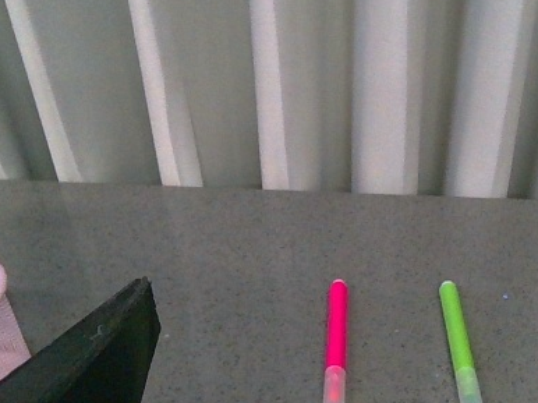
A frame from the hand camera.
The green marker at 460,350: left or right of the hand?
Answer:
right
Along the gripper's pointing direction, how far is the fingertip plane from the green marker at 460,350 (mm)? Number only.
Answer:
222
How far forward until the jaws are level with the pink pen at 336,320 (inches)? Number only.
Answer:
10.0
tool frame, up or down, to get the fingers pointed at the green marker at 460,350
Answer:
down
